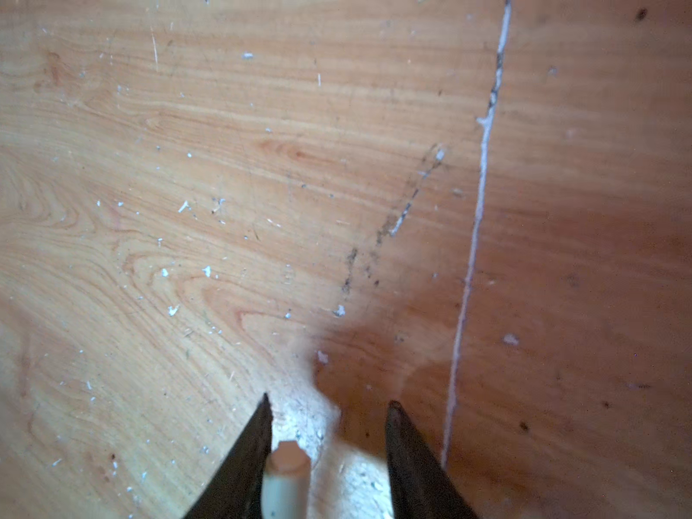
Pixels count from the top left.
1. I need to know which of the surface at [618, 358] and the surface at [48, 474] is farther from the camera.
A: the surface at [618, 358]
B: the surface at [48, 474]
B
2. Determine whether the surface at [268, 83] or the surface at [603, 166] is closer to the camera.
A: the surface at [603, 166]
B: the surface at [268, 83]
A
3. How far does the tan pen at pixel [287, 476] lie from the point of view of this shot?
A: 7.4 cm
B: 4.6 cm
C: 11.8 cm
A
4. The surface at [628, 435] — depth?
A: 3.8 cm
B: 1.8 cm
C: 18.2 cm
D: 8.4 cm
D
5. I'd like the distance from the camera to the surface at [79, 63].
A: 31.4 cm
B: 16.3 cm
B
